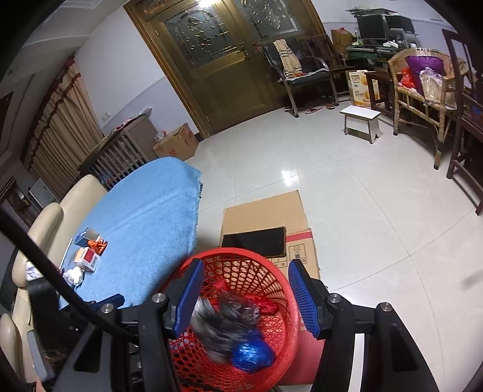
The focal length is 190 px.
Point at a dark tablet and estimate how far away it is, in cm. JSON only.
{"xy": [255, 241], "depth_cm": 43.5}
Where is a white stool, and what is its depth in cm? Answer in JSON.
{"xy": [361, 119], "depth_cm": 105.4}
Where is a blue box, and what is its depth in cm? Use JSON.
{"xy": [86, 235], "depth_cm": 39.9}
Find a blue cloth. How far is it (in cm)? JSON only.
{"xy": [145, 205], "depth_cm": 42.4}
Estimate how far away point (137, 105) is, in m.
2.02
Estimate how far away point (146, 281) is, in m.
0.24
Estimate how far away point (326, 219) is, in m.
0.90
